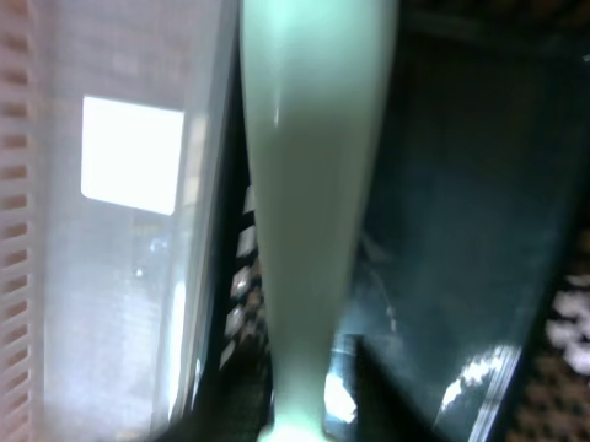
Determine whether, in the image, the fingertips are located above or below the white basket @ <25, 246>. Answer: below
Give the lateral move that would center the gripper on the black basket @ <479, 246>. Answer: right 72 mm
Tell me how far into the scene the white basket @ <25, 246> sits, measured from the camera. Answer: about 198 mm
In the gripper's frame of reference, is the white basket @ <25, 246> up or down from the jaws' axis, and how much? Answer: down 23 mm
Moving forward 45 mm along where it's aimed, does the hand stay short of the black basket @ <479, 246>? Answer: yes
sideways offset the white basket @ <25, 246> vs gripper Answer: left 140 mm
